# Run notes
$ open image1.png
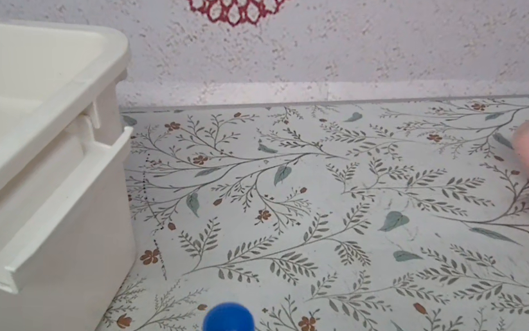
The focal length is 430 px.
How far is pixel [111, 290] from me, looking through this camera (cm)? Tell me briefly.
The range from the camera to pixel [111, 290] is 30.9 cm.
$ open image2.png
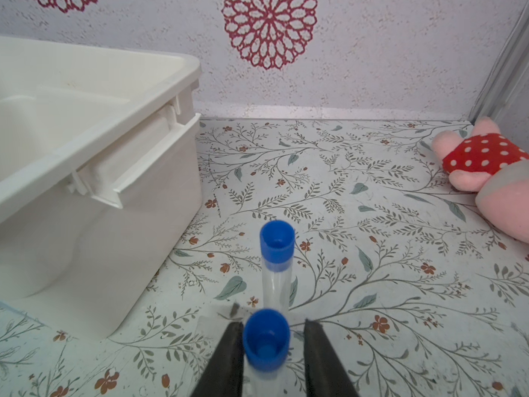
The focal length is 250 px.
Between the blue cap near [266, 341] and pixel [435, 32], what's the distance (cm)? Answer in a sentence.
distance from the blue cap near [266, 341] to pixel [435, 32] is roughly 58.8 cm
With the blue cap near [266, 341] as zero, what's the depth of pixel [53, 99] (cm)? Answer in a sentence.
The depth of pixel [53, 99] minus the depth of the blue cap near [266, 341] comes out to 25.7 cm.
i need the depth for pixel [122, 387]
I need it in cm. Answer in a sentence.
Relative to the camera, pixel [122, 387] sits at a depth of 21.4 cm.
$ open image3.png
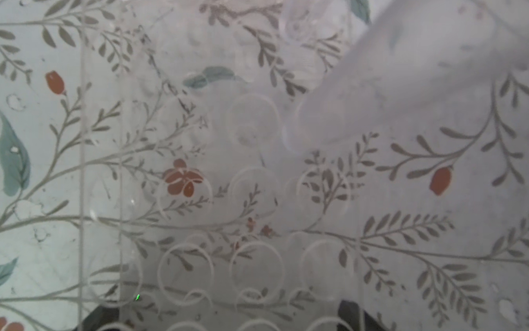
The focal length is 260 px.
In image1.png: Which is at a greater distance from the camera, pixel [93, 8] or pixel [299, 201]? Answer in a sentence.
Depth comparison of pixel [93, 8] and pixel [299, 201]: the farther is pixel [93, 8].
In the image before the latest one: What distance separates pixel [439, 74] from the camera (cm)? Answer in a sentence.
The distance from the camera to pixel [439, 74] comes out to 49.5 cm.
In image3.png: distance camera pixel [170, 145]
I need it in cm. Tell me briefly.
Looking through the camera, pixel [170, 145] is about 10.0 cm away.
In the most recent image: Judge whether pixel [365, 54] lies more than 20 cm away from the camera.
No.
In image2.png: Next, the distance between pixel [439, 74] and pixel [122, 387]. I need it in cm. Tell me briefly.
The 3D distance between pixel [439, 74] and pixel [122, 387] comes to 67.0 cm.
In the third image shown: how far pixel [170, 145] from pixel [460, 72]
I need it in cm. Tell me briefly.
From pixel [170, 145] to pixel [460, 72] it is 12.0 cm.
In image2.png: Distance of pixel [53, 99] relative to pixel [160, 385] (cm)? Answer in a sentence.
The segment joining pixel [160, 385] and pixel [53, 99] has a length of 35.0 cm.
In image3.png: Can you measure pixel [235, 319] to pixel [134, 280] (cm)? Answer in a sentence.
The real-world distance between pixel [235, 319] and pixel [134, 280] is approximately 4.1 cm.
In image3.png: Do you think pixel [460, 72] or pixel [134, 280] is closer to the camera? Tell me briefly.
Depth-wise, of pixel [460, 72] and pixel [134, 280], the nearer is pixel [134, 280].
